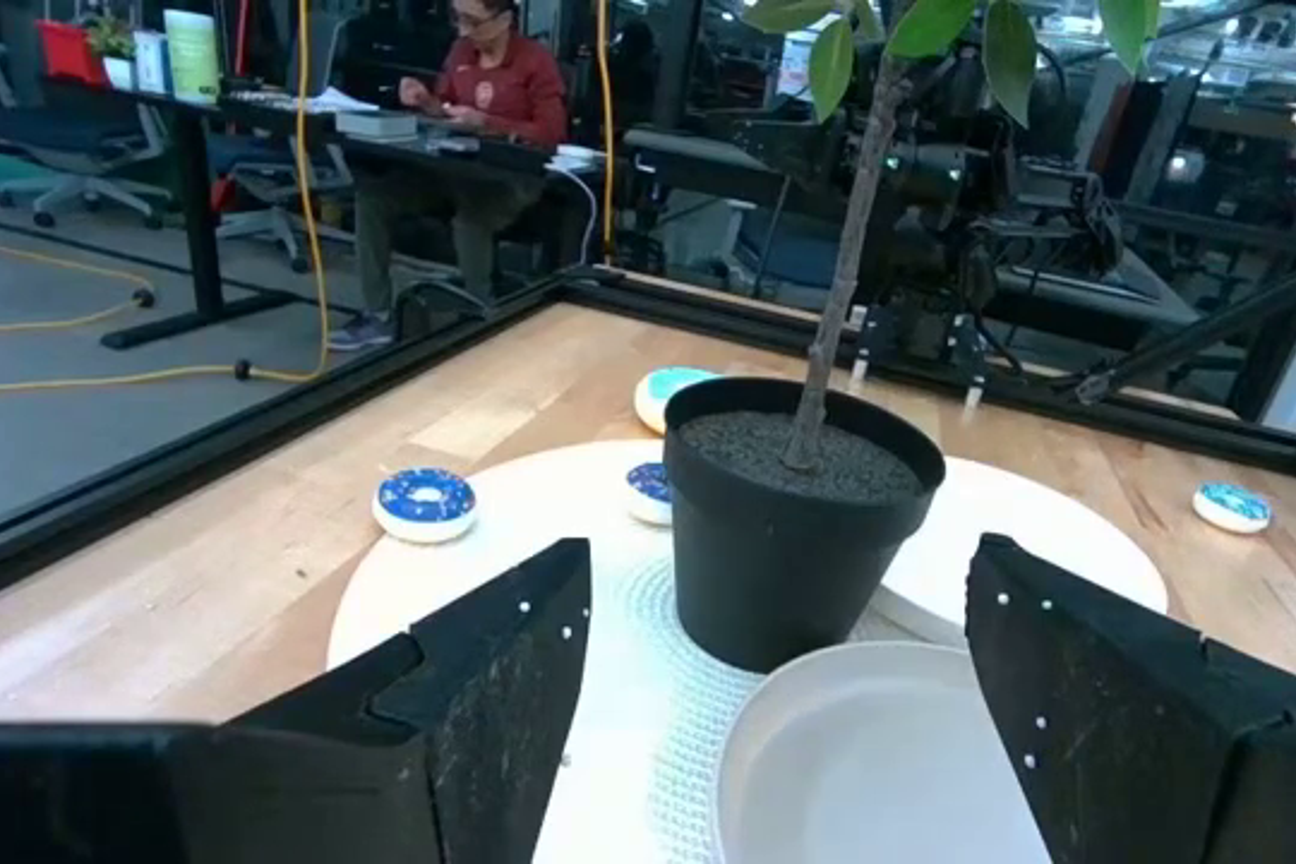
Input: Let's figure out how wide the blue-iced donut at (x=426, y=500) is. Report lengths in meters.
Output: 0.047 m
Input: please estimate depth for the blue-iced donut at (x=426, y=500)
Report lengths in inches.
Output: 15.3 in
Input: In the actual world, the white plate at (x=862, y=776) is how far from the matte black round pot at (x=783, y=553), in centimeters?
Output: 8.9 cm
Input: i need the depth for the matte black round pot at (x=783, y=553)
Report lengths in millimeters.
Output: 301 mm
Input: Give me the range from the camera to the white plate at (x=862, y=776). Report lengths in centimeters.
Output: 29.4 cm
